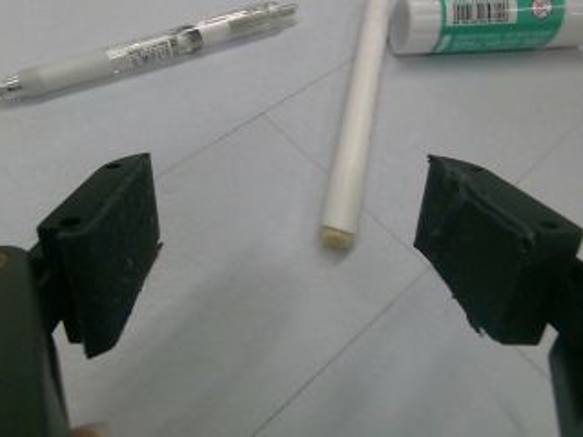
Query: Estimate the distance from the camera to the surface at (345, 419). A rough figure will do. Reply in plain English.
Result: 116 mm, roughly.
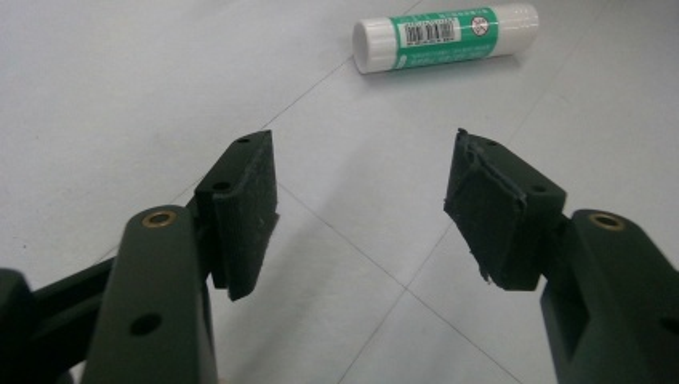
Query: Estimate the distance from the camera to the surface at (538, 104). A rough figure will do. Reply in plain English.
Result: 186 mm, roughly.
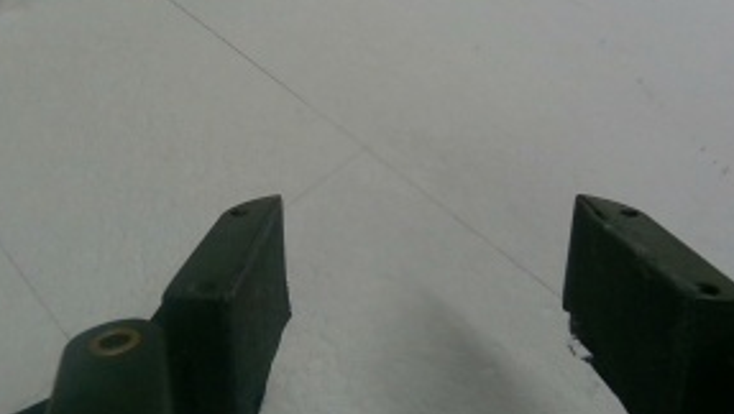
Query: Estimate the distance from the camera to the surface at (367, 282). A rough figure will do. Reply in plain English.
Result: 142 mm, roughly.
